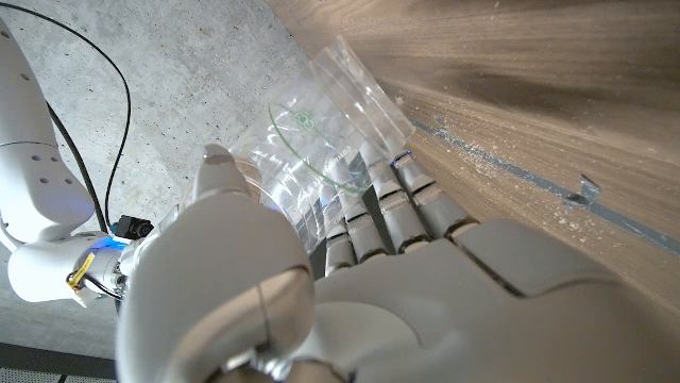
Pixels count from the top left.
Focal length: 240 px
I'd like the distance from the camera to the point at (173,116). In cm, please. 75.3 cm
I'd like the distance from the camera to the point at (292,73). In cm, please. 81.3 cm
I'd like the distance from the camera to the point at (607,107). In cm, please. 12.6 cm
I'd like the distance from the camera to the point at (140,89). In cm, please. 69.9 cm
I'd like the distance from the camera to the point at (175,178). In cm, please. 84.1 cm
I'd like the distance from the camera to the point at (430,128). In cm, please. 34.7 cm
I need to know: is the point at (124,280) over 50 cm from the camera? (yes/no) no
